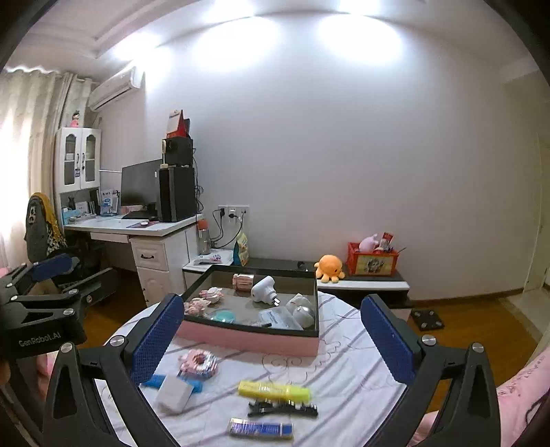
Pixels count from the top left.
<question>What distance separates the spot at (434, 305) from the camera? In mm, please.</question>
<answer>Looks like 1402 mm.</answer>
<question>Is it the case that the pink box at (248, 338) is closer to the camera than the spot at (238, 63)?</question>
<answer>yep</answer>
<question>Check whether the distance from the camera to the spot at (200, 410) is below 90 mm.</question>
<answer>nope</answer>
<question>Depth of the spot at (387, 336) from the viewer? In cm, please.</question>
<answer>The camera is 7.5 cm from the spot at (387, 336).</answer>
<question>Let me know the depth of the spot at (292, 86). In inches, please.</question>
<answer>Maybe 49.1 in.</answer>
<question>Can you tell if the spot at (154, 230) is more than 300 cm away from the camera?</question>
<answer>nope</answer>
